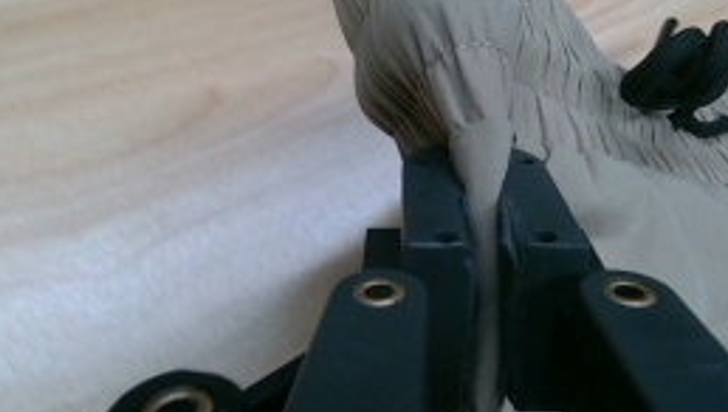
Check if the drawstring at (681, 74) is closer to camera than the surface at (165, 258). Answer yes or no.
no
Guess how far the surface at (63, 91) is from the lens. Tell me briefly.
Relative to the camera, the surface at (63, 91) sits at a depth of 19 centimeters.
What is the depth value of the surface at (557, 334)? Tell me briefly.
Along the camera's viewing axis, the surface at (557, 334) is 8 centimeters out.
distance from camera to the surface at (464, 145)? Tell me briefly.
The estimated depth of the surface at (464, 145) from the camera is 10 centimeters.
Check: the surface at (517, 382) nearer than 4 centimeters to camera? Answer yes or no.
no
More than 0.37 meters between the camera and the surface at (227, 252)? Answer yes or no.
no
